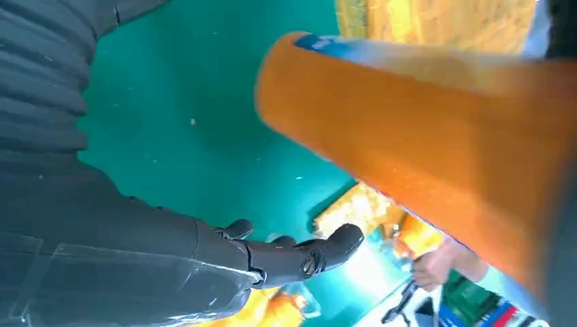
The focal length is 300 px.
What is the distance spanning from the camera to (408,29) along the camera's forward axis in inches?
11.97

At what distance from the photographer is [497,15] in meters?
0.36

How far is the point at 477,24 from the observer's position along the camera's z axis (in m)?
0.36

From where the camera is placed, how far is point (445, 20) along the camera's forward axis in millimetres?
326

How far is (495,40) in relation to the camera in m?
0.39

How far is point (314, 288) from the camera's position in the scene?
0.49 metres

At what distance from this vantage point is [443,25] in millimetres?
328

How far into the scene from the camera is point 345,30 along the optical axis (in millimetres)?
274

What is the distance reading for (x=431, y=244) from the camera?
0.48 meters
